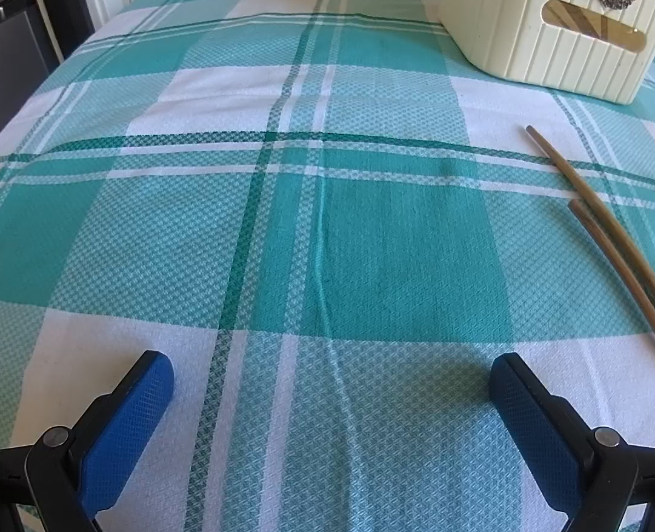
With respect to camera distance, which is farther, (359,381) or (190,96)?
(190,96)

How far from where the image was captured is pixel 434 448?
0.318 ft

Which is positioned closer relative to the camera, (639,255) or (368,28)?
(639,255)

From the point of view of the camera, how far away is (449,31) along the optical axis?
239mm

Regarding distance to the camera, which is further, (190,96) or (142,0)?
(142,0)

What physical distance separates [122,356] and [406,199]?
122mm

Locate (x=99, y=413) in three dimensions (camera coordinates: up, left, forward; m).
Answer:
(-0.037, 0.056, 0.074)

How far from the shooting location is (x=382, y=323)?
0.119 metres

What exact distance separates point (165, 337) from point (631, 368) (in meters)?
0.171

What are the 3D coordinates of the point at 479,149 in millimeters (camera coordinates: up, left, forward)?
(56, -74, 164)

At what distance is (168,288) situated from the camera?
125mm

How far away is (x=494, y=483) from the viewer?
9.0 cm

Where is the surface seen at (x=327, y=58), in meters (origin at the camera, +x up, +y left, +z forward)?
(0.130, 0.000, 0.210)

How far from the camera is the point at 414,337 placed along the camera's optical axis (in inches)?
4.58

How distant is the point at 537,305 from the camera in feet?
0.398

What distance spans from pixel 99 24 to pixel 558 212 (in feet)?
2.468

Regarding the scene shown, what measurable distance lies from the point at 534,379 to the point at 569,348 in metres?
0.039

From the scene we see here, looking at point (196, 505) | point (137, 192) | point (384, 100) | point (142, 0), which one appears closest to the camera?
point (196, 505)

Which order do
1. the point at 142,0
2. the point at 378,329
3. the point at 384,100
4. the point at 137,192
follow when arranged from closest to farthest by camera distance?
the point at 378,329 < the point at 137,192 < the point at 384,100 < the point at 142,0

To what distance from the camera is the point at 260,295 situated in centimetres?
12.4

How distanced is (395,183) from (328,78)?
90 mm

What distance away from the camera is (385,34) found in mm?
234

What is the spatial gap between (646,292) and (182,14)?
1.325 ft
